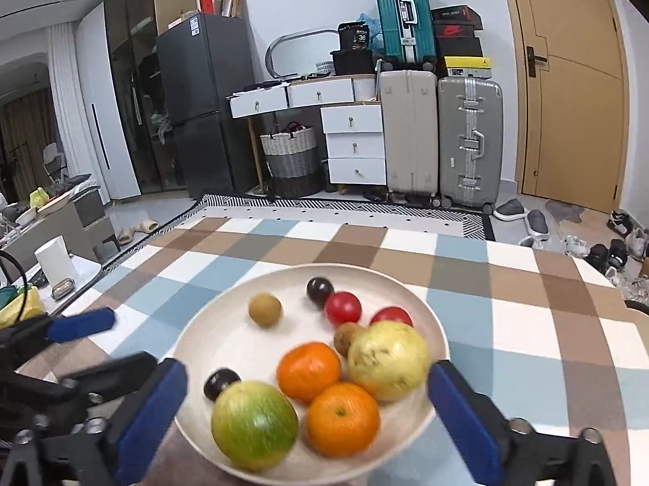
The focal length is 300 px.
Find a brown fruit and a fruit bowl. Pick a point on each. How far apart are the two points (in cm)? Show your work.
Brown fruit: pixel (265, 310), depth ≈ 23.6 cm
Fruit bowl: pixel (219, 336), depth ≈ 24.2 cm
Gap across the image ≈ 4.7 cm
Depth gap = 24.2 - 23.6 = 0.6 cm
Total distance = √(gap across the image² + depth gap²) = √(4.7² + 0.6²) = 4.7 cm
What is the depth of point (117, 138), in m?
2.250
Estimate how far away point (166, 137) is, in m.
2.059
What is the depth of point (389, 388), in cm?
15.2
